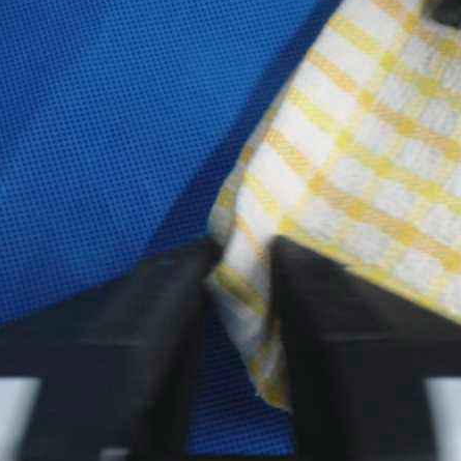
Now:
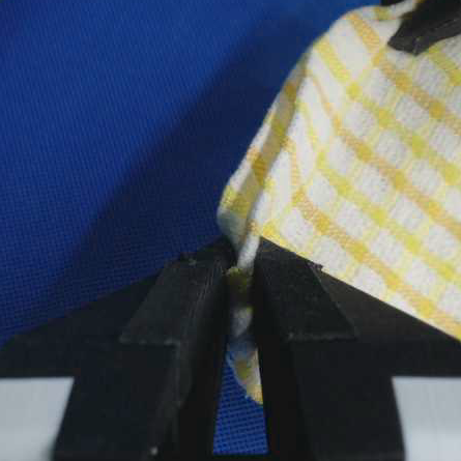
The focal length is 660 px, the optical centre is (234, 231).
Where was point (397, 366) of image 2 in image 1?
on the gripper
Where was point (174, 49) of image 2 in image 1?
out of view
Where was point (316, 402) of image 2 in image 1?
on the gripper
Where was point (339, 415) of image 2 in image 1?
on the gripper
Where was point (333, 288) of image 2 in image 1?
on the gripper
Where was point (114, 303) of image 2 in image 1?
on the gripper
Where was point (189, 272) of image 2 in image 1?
on the gripper
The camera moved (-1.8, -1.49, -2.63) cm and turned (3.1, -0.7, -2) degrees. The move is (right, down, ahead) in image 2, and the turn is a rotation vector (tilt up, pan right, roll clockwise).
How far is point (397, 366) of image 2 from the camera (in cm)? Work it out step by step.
In image 1: it moves with the camera, so can't triangulate
Depth by eye ≈ 7.5 cm
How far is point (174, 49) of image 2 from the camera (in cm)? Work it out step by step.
In image 1: out of view, so can't triangulate
Depth by eye ≈ 21.5 cm
